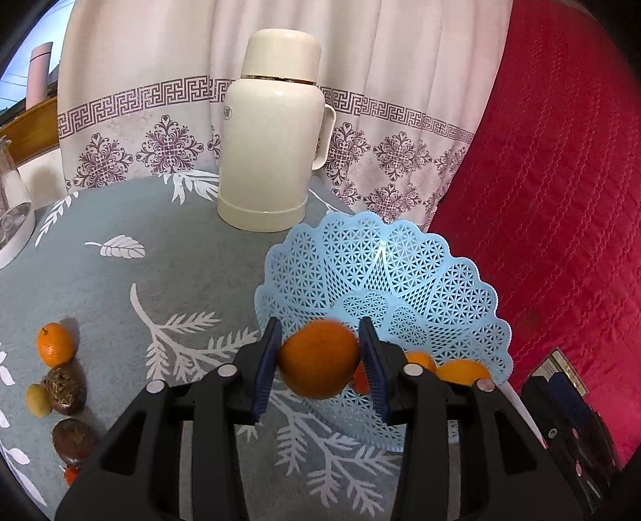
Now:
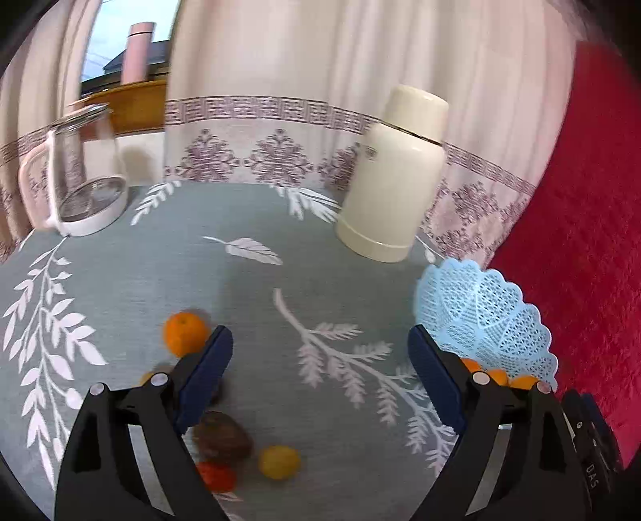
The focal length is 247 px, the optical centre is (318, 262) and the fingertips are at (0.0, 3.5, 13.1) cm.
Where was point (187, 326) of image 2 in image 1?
[49, 336]
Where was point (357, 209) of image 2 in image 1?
[227, 177]
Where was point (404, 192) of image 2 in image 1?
[275, 146]
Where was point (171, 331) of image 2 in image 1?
[40, 343]
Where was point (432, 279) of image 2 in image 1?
[308, 243]
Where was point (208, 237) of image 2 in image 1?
[89, 243]
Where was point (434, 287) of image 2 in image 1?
[313, 252]
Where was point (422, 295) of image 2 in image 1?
[290, 264]
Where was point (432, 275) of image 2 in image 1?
[308, 238]
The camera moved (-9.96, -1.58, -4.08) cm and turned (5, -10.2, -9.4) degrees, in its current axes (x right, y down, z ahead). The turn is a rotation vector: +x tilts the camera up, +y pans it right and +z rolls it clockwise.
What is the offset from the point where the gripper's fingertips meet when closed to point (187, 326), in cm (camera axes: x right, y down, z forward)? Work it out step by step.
Same point in image 1: (49, 336)
Lens distortion: too large to triangulate
Depth by eye ≈ 17.1 cm
Right of the camera ≈ -10.3 cm
Down from the camera ≈ 5.0 cm
From the fingertips = (right, down, depth) - fingertips = (-10.3, 5.0, 17.1) - (0.0, 3.5, 13.1) = (-10.3, 1.5, 4.0) cm
Would the fingertips close on that exact spot? no
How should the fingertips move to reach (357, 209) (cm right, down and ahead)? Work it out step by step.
Same point in image 1: (227, 177)
Lens distortion: too large to triangulate
Depth by eye ≈ 33.7 cm
Right of the camera ≈ 5.6 cm
Down from the camera ≈ -7.4 cm
From the fingertips = (right, down, depth) - fingertips = (5.6, -7.4, 33.7) - (0.0, 3.5, 13.1) = (5.6, -10.9, 20.6) cm
Would the fingertips close on that exact spot? no
